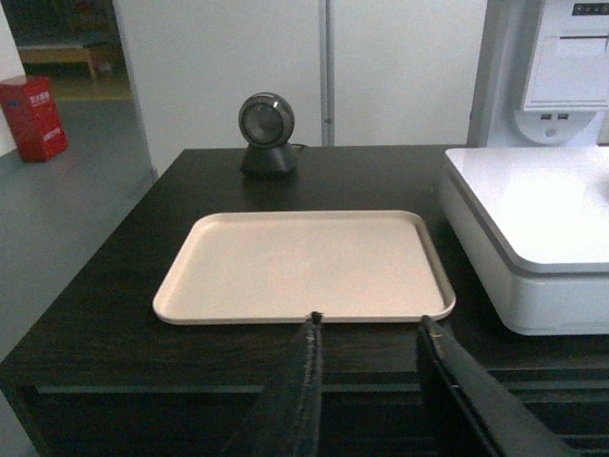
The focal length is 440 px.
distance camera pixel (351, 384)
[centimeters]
36.2 cm
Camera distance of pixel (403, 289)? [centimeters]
45.2 cm
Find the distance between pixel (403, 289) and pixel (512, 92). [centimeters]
36.1 cm
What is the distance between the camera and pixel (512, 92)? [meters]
0.611 m
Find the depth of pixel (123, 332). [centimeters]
42.4 cm
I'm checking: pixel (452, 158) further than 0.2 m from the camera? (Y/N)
Y
